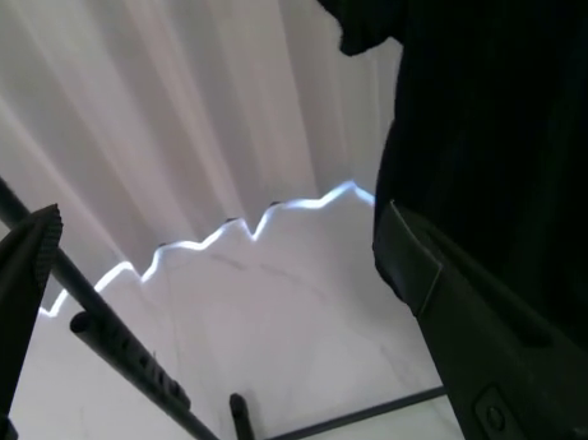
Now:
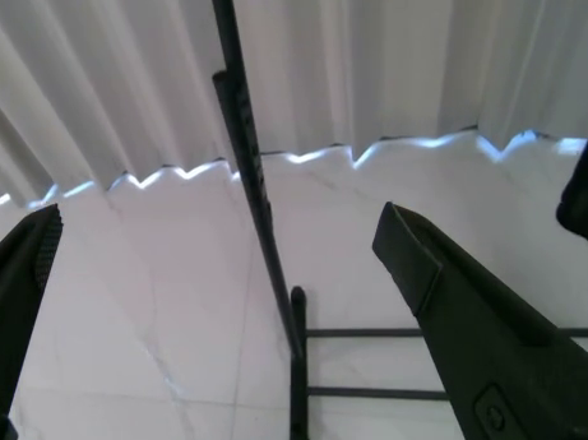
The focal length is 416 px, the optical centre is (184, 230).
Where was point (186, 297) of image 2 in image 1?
[124, 432]
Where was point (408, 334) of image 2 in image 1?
[351, 415]
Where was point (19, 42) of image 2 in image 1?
out of view
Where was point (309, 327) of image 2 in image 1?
[257, 439]
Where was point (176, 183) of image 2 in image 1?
hidden
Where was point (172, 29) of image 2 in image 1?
[33, 164]
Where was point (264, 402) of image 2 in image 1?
out of view
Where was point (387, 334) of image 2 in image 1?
[331, 421]
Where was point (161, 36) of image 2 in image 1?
[22, 173]
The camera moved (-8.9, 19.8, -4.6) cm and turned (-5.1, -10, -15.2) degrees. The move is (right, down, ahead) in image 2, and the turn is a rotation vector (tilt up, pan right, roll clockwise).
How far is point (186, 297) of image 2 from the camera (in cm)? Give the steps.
In image 1: (124, 432)
Lens distortion: small
With the camera's turn undone = (124, 432) rotated by (5.1, 10, 15.2) degrees = (154, 373)
Disparity in y = 373 - 297 = 76 px
Pixels from centre = 373 - 230 = 143 px
Depth = (focal length * move down - pixels from centre * move ahead) / disparity = (416 * 19.8 - 143 * (-4.6)) / 76 = (8236.8 - (-657.8)) / 76 = 8894.6 / 76 = 117.0 cm
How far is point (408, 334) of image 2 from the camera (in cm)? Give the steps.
In image 1: (351, 415)
Lens distortion: small
With the camera's turn undone = (351, 415) rotated by (5.1, 10, 15.2) degrees = (379, 433)
Disparity in y = 433 - 334 = 99 px
Pixels from centre = 433 - 230 = 203 px
Depth = (focal length * move down - pixels from centre * move ahead) / disparity = (416 * 19.8 - 203 * (-4.6)) / 99 = (8236.8 - (-933.8)) / 99 = 9170.6 / 99 = 92.6 cm
